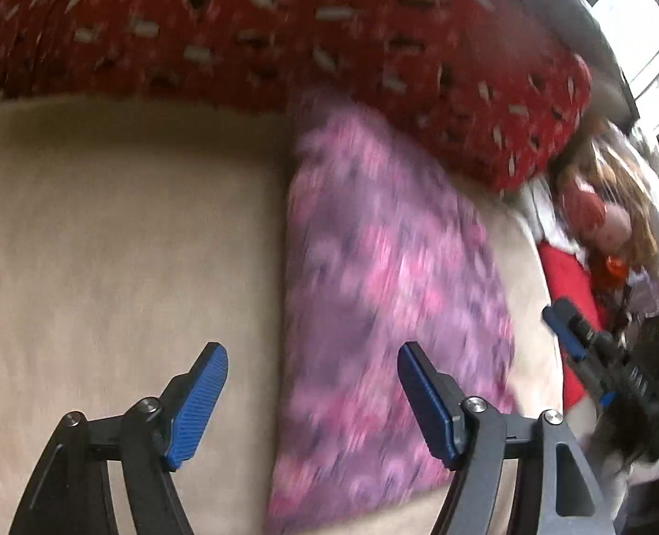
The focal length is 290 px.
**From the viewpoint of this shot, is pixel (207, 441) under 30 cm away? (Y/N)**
Y

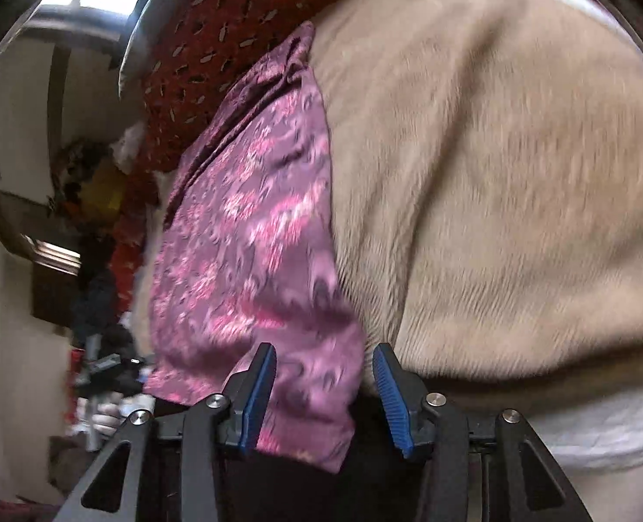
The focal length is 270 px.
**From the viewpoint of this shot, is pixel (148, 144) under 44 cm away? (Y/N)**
N

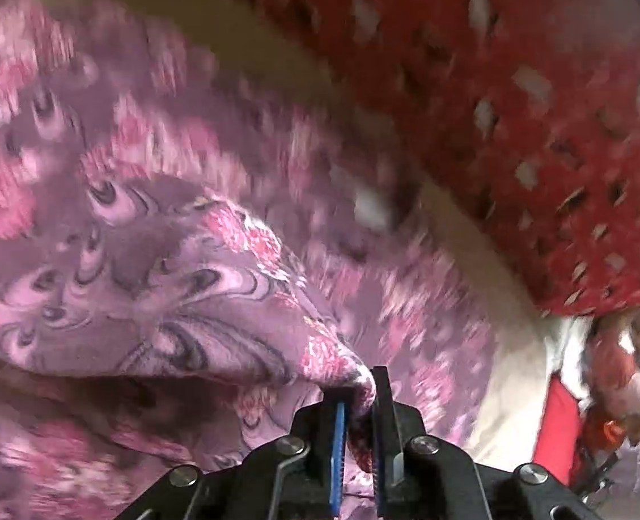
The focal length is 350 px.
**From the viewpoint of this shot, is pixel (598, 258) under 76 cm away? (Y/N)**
Y

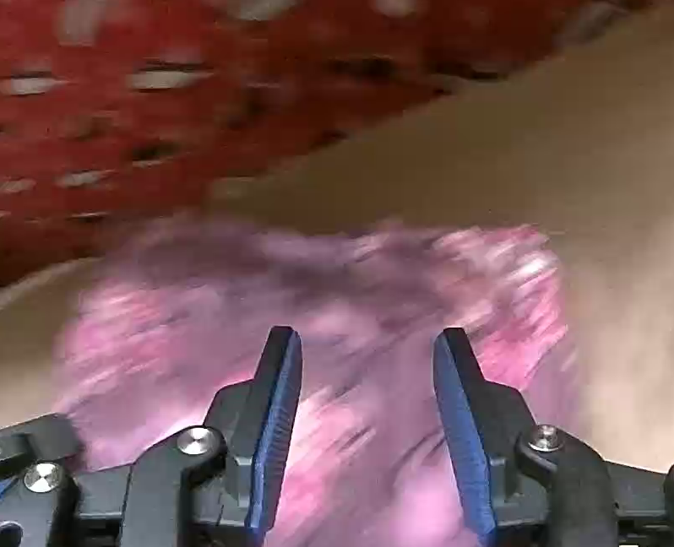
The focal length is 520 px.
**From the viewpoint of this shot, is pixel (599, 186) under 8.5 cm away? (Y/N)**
N

